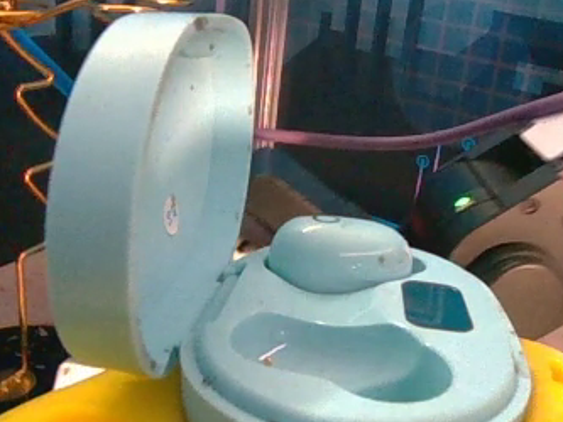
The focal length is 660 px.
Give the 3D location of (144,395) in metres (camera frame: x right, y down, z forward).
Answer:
(-0.014, 0.020, 0.074)

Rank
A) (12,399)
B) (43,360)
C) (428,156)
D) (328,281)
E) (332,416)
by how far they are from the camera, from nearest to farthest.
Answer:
(332,416), (328,281), (12,399), (43,360), (428,156)

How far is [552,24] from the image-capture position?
2.298ft

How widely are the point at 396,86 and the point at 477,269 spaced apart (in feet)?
2.043

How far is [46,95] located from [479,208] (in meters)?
0.539

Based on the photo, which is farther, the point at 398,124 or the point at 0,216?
the point at 398,124

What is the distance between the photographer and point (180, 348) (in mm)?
75

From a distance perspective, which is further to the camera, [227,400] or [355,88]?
[355,88]

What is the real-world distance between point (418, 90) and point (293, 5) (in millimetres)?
212

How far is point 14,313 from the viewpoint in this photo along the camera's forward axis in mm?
622

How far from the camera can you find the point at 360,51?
2.769 ft

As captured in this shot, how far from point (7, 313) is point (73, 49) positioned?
0.264 meters

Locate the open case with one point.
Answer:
(362, 400)

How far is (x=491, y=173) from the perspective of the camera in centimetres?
26.6

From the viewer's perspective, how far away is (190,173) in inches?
3.55

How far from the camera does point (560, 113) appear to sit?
26.7 centimetres

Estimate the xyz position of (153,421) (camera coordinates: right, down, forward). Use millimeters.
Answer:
(-13, 21, 70)

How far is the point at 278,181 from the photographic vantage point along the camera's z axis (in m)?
0.246
